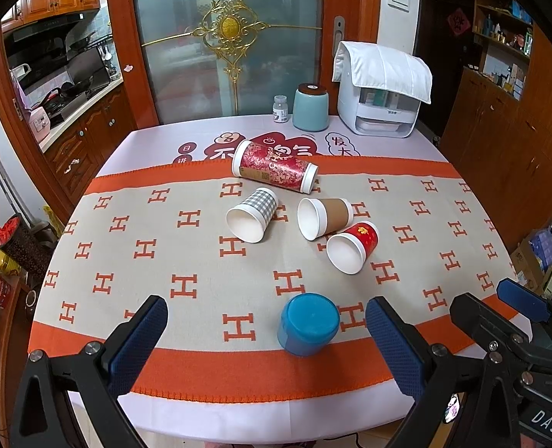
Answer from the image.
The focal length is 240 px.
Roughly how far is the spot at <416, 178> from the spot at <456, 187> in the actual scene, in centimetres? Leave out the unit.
16.0
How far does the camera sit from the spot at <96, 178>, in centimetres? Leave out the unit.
56.4
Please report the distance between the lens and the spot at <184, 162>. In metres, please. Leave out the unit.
0.588
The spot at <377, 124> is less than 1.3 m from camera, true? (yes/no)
Yes
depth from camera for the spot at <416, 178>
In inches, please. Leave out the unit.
22.6
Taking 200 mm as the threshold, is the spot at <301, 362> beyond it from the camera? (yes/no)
Yes
